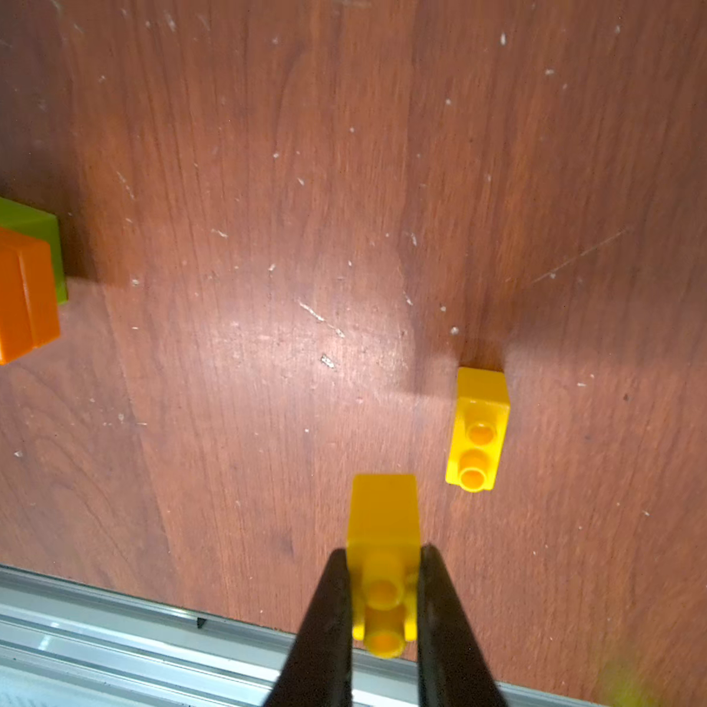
Prompt: In the displayed image, does the small yellow lego brick @ <481, 386> lie down or up relative to the tiny yellow lego brick @ <382, 536>?
Response: Up.

Prompt: If the camera stays put, does the small yellow lego brick @ <481, 386> need to go right or left to end up horizontally centred?
Response: Left.

